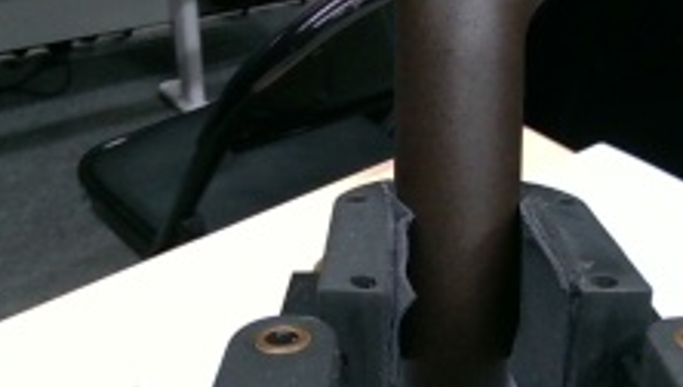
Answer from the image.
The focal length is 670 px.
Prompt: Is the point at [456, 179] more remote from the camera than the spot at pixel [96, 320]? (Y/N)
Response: N

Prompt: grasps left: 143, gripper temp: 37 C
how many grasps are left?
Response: There are 143 grasps left.

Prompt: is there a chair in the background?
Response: Yes, a black chair with an armrest is behind the table on the left.

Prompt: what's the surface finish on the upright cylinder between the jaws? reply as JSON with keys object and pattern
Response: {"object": "upright cylinder", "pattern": "plain, no visible markings"}

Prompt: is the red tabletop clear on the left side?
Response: The tabletop is white, not red, and its left side looks clear.

